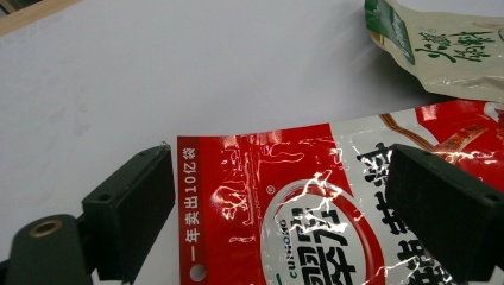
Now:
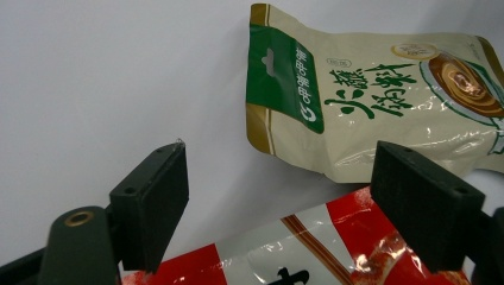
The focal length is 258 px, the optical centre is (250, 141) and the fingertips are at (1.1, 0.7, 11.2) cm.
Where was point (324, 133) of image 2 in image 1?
[415, 66]
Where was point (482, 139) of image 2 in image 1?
out of view
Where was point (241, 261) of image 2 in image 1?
[346, 138]
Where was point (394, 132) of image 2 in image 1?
[473, 70]
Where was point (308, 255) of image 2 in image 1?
[401, 137]
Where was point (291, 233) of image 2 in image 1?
[385, 125]
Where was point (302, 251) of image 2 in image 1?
[395, 134]
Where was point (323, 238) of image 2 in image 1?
[412, 128]
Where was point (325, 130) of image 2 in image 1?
[415, 64]
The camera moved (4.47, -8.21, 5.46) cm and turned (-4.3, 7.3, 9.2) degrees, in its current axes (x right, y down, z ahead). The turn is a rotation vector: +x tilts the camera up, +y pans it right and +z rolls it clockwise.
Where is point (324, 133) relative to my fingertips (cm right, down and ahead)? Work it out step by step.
Match in image 1: (415, 66)
Lens distortion: small
With the camera's turn undone = (415, 66) rotated by (4.3, -7.3, -9.2) degrees = (361, 28)
Shift in y = 28 - 133 = -105 px
Pixels from centre = 28 - 141 = -113 px
Depth = (focal length * move down - pixels from centre * move ahead) / shift = (258 * (-8.21) - (-113) * 5.46) / (-105) = (-2118.18 - (-616.98)) / (-105) = -1501.2 / (-105) = 14.3 cm
Right of the camera = (x - centre x) * depth / focal length = (324 - 250) * 14.3 / 258 = 4.1 cm
Down from the camera = (y - centre y) * depth / focal length = (133 - 141) * 14.3 / 258 = -0.4 cm
Offset = (right, down, depth) - fingertips = (4.1, -0.4, 14.3) - (1.1, 0.7, 11.2) = (3.0, -1.1, 3.1) cm
If I closed now, would that point be between the fingertips? no
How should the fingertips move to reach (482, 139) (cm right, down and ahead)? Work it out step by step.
Match in image 1: out of view, so can't triangulate
Estimated depth ~ 13.0 cm
Right of the camera = (x - centre x) * depth / focal length = (482 - 250) * 13.0 / 258 = 11.7 cm
Down from the camera = (y - centre y) * depth / focal length = (139 - 141) * 13.0 / 258 = -0.1 cm
Offset = (right, down, depth) - fingertips = (11.7, -0.1, 13.0) - (1.1, 0.7, 11.2) = (10.6, -0.8, 1.8) cm
If I closed now, would that point be between the fingertips? no
